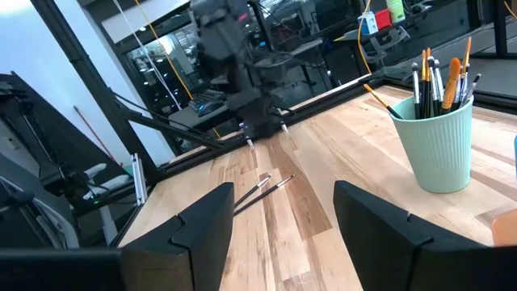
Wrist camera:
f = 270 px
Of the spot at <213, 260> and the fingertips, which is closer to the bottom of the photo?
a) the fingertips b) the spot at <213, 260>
b
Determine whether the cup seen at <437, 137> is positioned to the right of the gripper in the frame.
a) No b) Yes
b
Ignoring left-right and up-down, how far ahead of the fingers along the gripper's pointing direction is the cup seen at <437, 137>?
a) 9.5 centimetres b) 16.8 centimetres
b
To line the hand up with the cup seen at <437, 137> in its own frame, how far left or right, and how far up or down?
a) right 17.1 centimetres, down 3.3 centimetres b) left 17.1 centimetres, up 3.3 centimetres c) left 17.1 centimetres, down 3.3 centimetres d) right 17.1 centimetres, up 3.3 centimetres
a
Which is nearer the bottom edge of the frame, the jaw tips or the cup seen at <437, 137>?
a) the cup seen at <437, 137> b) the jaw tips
b
